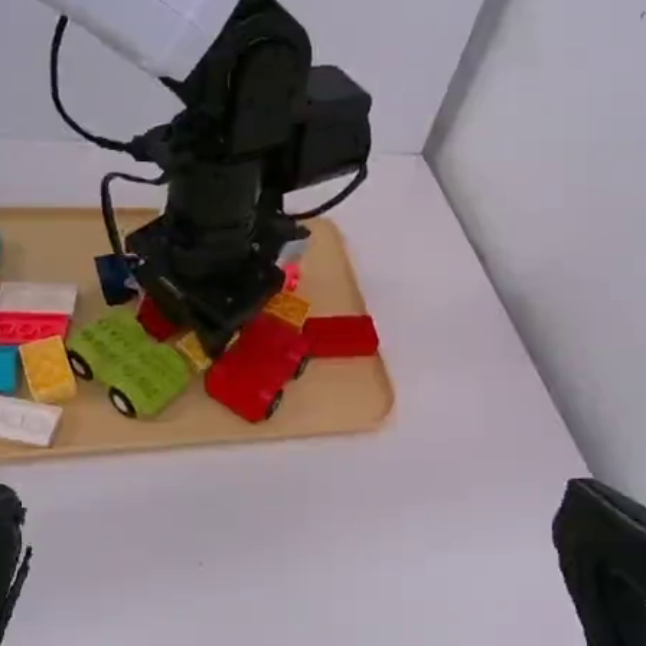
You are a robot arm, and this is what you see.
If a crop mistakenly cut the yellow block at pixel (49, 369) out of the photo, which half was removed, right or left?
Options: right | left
left
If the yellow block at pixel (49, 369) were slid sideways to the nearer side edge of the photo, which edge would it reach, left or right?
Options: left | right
left
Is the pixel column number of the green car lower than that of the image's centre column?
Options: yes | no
yes
